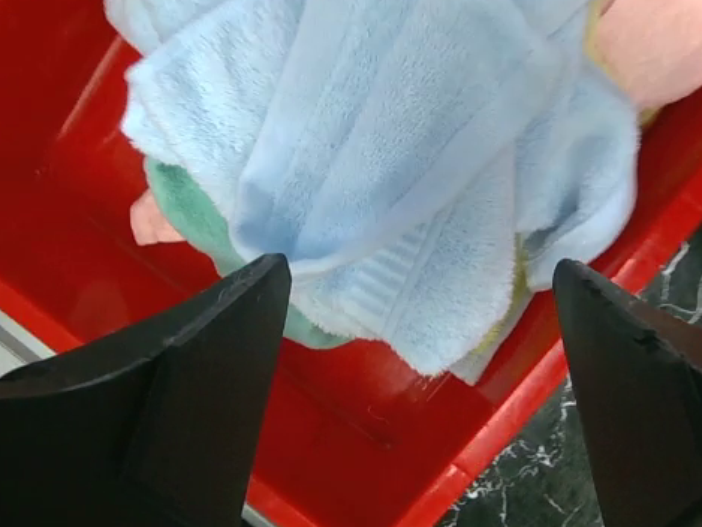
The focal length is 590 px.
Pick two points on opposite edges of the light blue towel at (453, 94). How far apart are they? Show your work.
Real size ≈ 18.1 cm
Endpoints: (137, 62), (636, 114)
Size in the image = √((636 - 137)² + (114 - 62)²) = 502 px
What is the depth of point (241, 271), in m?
0.130
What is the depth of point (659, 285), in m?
0.303
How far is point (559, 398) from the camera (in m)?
0.316
